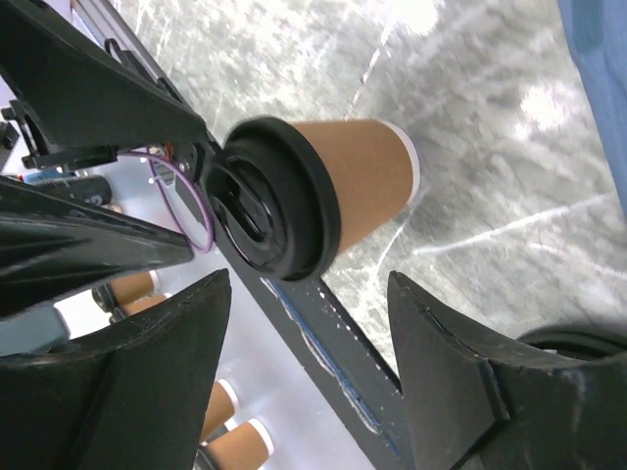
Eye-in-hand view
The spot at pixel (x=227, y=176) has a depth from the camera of 19.2 cm.
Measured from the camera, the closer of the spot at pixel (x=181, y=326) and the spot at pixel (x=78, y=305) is the spot at pixel (x=181, y=326).
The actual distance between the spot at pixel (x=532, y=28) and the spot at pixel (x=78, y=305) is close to 221.9 cm.
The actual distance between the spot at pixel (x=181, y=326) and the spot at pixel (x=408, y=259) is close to 19.5 cm.
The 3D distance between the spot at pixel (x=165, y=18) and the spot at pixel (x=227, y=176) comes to 31.3 cm.
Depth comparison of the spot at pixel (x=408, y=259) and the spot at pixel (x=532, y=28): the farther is the spot at pixel (x=408, y=259).
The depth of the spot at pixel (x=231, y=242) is 21.3 cm.
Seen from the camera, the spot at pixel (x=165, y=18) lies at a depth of 40.2 cm.
